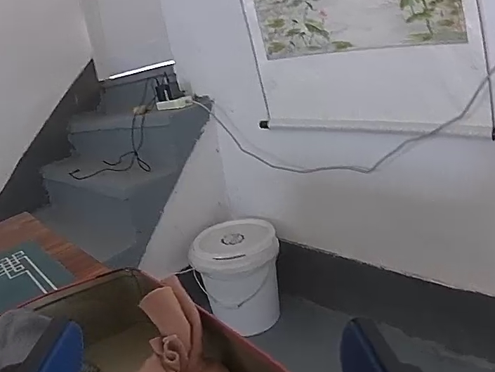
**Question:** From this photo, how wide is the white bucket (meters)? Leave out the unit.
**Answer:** 0.25

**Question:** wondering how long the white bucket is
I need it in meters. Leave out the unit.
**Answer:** 0.42

